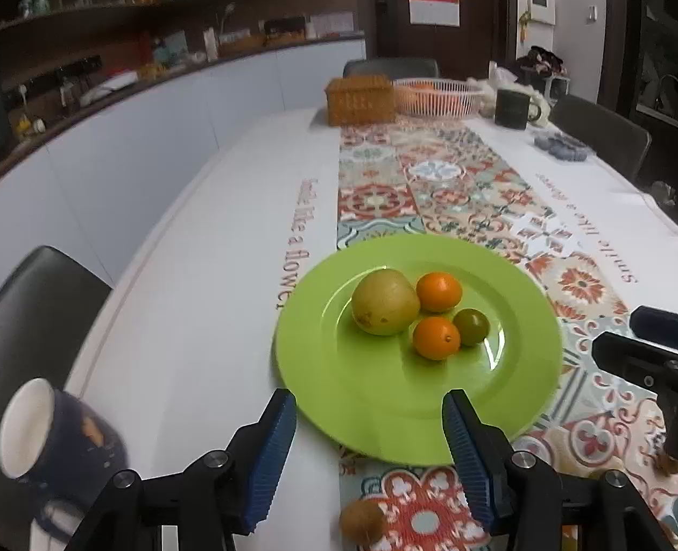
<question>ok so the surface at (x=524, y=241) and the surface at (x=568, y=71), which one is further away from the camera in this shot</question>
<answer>the surface at (x=568, y=71)</answer>
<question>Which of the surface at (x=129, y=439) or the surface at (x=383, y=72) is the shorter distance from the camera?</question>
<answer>the surface at (x=129, y=439)</answer>
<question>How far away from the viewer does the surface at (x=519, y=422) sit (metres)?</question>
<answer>0.166 m</answer>
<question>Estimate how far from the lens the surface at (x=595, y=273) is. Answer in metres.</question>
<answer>0.282 m</answer>
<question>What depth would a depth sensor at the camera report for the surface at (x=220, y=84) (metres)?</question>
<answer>1.547 m</answer>
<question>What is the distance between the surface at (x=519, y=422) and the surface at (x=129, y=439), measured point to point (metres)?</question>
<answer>0.292 m</answer>
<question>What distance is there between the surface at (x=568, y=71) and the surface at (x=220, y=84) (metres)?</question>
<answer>2.047 m</answer>
